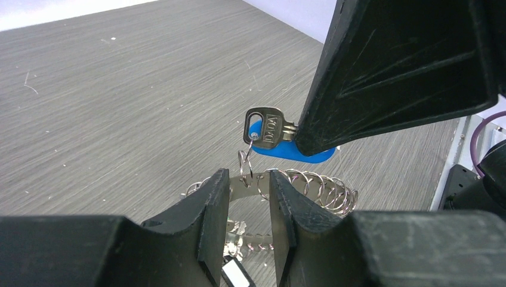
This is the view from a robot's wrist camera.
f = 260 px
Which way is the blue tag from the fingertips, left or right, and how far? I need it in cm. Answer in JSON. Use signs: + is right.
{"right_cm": 2.0}
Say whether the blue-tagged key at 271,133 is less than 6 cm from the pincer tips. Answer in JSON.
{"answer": true}
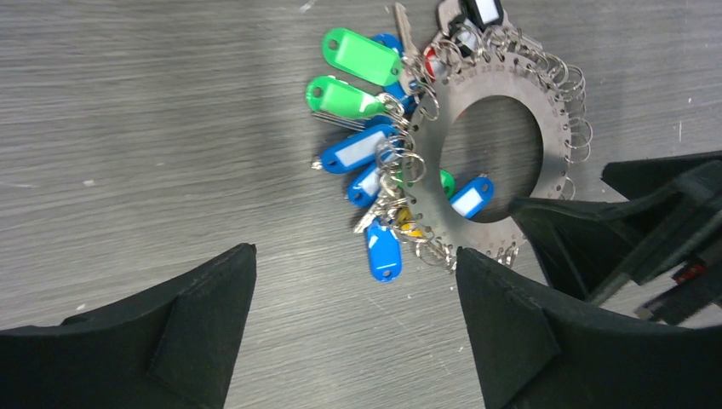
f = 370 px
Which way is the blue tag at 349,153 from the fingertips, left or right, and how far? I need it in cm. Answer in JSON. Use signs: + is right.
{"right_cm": -0.4}
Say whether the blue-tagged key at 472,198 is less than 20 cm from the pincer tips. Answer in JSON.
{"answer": true}
